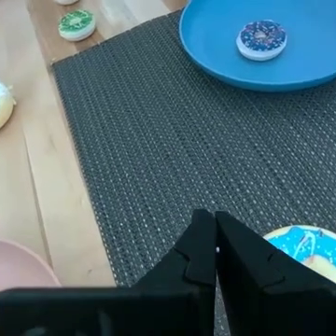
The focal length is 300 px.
(1) Camera-to-light blue donut at (316,252) range? Answer in cm.
Solution: 19.0 cm
(2) Camera-to-blue plate at (305,69) range? Answer in cm.
Solution: 29.4 cm
(3) Camera-to-dark mat at (166,150) range? Answer in cm.
Solution: 28.5 cm
(4) Camera-to-purple donut at (263,40) range? Answer in cm.
Solution: 30.8 cm
(5) Camera-to-surface at (212,263) range? Answer in cm.
Solution: 6.9 cm
(6) Camera-to-surface at (70,239) range? Answer in cm.
Solution: 25.7 cm
